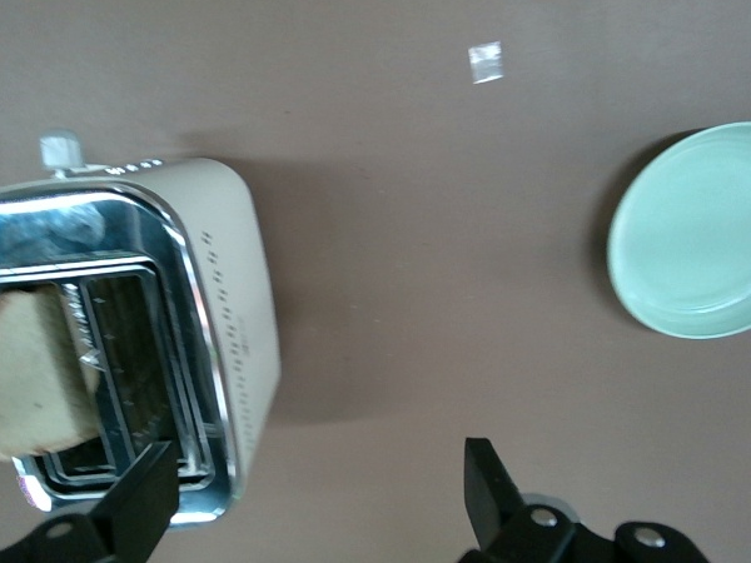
> Suppose the arm on whichever side of the frame is closer handles the toaster. Is that the left-side arm?
yes
> When the toaster is dragged toward the photo's centre, which side of it trails, left or right?
left
